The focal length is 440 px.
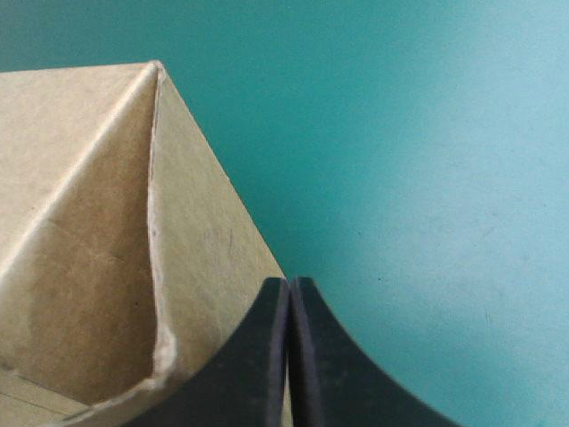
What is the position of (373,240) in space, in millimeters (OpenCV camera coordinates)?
(55, 17, 275)

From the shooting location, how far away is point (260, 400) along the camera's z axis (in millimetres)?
67

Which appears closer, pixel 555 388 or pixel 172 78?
pixel 555 388

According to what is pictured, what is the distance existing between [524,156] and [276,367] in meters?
0.23

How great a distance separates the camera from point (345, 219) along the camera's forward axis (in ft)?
0.93

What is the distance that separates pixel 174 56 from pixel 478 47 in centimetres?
23.4

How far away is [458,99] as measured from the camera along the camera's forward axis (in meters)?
0.28

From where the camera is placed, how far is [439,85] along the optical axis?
283 mm

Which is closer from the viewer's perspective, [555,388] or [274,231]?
[555,388]

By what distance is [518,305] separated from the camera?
0.786ft

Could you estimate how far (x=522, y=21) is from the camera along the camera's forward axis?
27.3 centimetres

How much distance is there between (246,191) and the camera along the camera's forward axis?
313 mm

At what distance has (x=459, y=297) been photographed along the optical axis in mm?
251

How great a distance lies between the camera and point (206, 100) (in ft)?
1.13

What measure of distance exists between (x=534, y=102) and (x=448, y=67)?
0.06 m

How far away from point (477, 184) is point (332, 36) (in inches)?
5.84

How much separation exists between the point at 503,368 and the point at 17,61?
1.593 ft

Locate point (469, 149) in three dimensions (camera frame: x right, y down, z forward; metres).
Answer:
(0.112, -0.039, 0.267)

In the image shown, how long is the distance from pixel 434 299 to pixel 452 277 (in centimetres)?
1.6

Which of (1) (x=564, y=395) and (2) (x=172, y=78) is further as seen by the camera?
(2) (x=172, y=78)

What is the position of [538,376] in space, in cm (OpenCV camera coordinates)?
(12.7, 8.2, 22.9)
